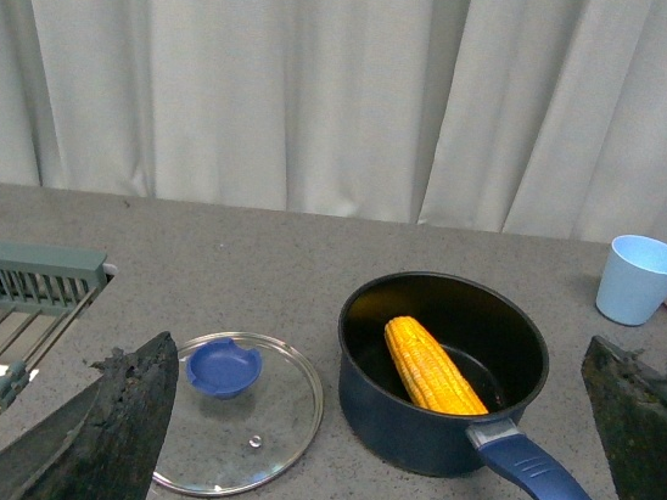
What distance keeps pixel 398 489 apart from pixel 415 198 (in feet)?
1.43

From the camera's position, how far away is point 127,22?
24.53 inches

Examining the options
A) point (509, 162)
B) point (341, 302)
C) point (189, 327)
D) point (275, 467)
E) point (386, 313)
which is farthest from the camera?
point (509, 162)

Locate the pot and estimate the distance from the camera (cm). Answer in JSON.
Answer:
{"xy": [407, 431], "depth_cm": 34.8}

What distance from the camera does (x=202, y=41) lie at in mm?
612

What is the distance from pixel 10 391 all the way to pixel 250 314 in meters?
0.24

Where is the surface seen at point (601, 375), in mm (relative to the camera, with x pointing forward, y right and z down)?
(92, 52, 24)

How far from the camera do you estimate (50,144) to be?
739 mm

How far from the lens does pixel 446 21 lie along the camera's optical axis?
22.96 inches

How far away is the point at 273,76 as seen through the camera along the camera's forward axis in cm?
62.3

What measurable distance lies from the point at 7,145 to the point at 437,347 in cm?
69.8

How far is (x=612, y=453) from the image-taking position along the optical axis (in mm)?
90

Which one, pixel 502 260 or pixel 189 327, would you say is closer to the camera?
pixel 189 327

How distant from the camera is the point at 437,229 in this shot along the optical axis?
0.72 m

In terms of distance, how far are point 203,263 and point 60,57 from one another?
0.33 m

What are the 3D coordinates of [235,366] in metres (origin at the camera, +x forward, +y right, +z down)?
(0.399, -0.081, 0.097)

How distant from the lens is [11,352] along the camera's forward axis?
553 millimetres

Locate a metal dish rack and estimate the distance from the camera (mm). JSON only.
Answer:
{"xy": [16, 290], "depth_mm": 623}

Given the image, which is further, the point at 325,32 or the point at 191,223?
the point at 191,223
